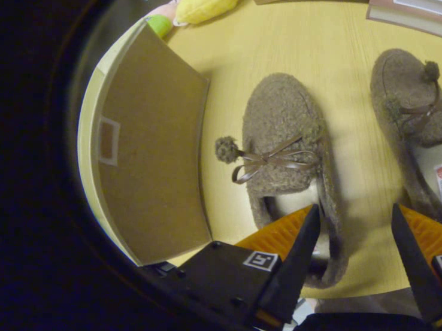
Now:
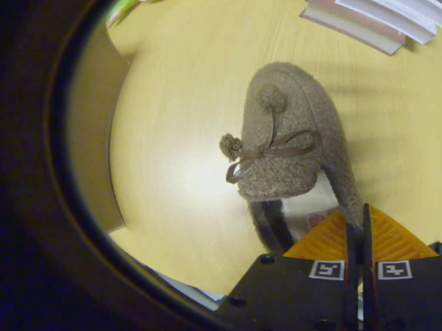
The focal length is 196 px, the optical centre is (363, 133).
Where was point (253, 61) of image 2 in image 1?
[346, 61]
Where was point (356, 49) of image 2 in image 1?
[425, 39]
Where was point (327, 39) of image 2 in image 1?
[399, 35]
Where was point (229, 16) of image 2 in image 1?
[299, 27]
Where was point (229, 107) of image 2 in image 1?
[339, 100]
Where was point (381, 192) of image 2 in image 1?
out of view
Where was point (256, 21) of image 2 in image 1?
[330, 28]
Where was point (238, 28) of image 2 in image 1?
[316, 36]
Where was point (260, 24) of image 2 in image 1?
[335, 30]
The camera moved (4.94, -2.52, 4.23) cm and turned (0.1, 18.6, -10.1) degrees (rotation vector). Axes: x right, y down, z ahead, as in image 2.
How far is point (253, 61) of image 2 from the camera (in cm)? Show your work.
In image 1: (346, 61)
Lens distortion: too large to triangulate
Estimated depth: about 19.6 cm
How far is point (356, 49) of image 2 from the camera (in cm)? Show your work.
In image 1: (425, 39)
Lens distortion: too large to triangulate
Estimated depth: about 27.0 cm
